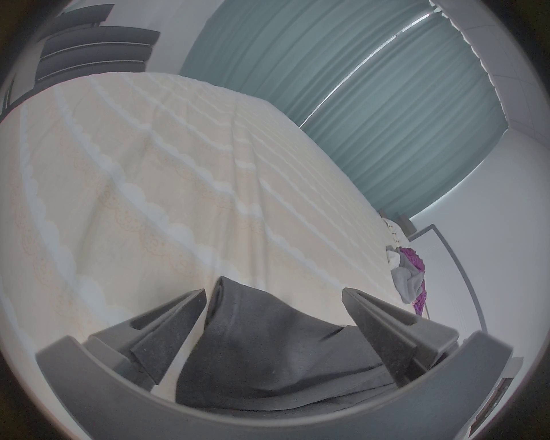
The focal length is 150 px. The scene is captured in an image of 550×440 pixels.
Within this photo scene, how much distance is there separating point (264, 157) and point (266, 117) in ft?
1.326

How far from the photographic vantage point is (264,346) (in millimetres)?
89

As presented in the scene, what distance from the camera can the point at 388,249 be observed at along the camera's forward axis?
24.25 inches

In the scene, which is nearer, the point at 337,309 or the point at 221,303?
the point at 221,303

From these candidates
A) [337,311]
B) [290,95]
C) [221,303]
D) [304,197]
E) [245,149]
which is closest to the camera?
[221,303]

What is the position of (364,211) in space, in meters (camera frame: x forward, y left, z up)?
(0.739, -0.491, 0.046)

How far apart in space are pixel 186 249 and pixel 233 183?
106mm

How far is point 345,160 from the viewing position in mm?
1333

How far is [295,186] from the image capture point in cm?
30.7

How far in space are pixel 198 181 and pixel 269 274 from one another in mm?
127

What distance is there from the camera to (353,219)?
0.482 meters

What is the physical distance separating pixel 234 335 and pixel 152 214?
113 mm

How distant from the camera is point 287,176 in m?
0.311

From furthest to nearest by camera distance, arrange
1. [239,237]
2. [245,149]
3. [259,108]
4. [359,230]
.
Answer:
[259,108]
[359,230]
[245,149]
[239,237]

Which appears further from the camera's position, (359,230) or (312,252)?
(359,230)

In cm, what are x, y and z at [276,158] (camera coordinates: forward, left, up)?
(33.0, -0.3, 14.4)

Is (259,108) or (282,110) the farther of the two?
(282,110)

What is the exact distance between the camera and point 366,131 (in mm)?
1124

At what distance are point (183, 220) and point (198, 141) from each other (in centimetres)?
14.0

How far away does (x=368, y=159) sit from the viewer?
4.147 feet

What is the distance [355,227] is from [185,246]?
0.472m

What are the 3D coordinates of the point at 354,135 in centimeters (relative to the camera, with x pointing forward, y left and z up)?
(117.9, -74.5, 79.4)

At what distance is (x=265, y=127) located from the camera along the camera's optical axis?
0.440 m
